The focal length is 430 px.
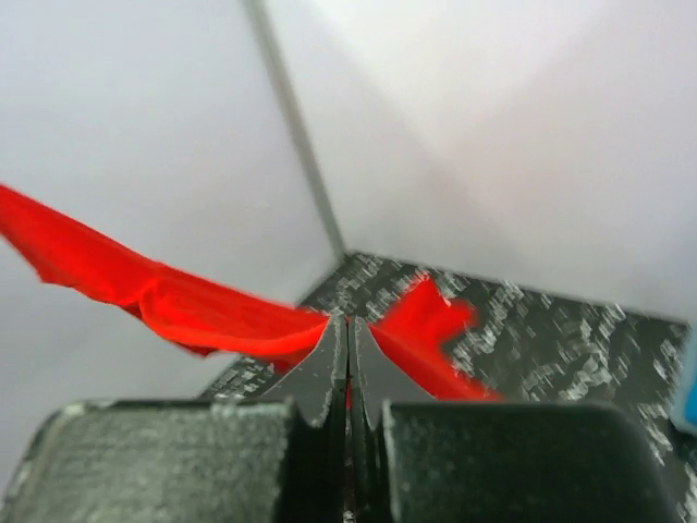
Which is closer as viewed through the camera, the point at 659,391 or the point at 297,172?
the point at 659,391

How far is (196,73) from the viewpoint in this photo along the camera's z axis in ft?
2.94

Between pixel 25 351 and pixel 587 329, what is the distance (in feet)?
3.50

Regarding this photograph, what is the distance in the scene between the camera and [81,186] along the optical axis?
78.1 cm

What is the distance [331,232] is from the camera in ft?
4.24

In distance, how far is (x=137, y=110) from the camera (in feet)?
2.71

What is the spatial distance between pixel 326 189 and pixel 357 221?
0.13 metres

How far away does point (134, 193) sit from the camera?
2.799 ft

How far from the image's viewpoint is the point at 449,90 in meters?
0.82

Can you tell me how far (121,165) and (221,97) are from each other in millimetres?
270

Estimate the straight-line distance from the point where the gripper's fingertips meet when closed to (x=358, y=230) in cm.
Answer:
112.2

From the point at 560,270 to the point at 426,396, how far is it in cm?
94.2

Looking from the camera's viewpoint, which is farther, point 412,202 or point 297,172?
point 297,172

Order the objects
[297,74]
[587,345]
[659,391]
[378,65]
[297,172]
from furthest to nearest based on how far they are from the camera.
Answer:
[297,172]
[297,74]
[378,65]
[587,345]
[659,391]

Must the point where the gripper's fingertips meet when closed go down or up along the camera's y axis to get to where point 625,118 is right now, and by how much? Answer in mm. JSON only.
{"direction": "up", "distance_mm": 252}

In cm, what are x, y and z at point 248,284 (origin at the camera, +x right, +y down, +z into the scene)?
(-26.9, 4.8, 110.5)

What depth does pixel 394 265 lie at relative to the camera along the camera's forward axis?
1207 mm

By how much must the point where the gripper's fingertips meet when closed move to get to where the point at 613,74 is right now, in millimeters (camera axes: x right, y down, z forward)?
(396, -309, 488)

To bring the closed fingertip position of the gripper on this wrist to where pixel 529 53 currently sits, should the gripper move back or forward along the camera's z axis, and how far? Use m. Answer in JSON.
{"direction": "forward", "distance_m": 0.542}

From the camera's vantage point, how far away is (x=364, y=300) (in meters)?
1.12

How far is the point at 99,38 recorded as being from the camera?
0.76 m

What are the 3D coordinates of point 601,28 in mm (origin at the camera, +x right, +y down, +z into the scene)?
(362, -346, 614)

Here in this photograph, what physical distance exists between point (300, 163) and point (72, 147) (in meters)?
0.54

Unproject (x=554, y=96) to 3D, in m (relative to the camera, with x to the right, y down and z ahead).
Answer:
(0.338, -0.284, 0.708)

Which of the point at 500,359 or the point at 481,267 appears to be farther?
the point at 481,267

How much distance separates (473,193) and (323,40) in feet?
1.53

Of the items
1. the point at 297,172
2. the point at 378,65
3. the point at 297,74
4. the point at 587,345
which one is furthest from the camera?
the point at 297,172
